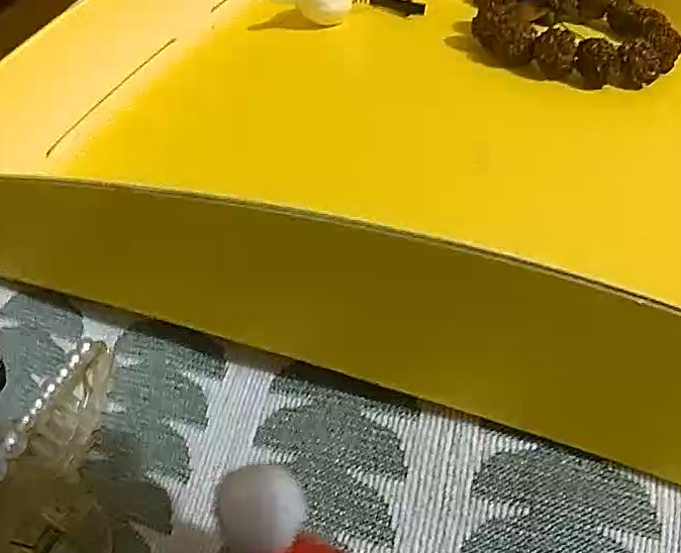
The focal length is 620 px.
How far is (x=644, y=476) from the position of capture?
0.441 feet

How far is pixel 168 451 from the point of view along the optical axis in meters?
0.176

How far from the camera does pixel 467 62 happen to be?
0.264m

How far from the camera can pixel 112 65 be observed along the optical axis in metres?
0.304

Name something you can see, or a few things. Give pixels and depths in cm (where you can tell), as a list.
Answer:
- yellow box (413, 277): 12.4 cm
- brown bead bracelet (575, 34)

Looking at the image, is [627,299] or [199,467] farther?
[199,467]

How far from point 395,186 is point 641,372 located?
11.8 centimetres

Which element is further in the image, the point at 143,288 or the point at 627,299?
the point at 143,288

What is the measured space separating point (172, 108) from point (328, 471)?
0.647ft

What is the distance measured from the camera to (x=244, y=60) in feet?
0.994

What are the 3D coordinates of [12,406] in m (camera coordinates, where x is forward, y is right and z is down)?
(0.198, -0.117, 0.042)

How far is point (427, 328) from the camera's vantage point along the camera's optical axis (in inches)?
5.25

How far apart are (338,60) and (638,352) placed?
8.52 inches

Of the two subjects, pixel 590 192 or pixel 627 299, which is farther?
pixel 590 192

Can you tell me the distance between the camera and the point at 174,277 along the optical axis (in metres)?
0.166

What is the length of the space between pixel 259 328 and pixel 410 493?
0.193ft

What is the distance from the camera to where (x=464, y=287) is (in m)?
0.119

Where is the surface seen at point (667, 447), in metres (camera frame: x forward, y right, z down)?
(0.121, 0.073, 0.034)
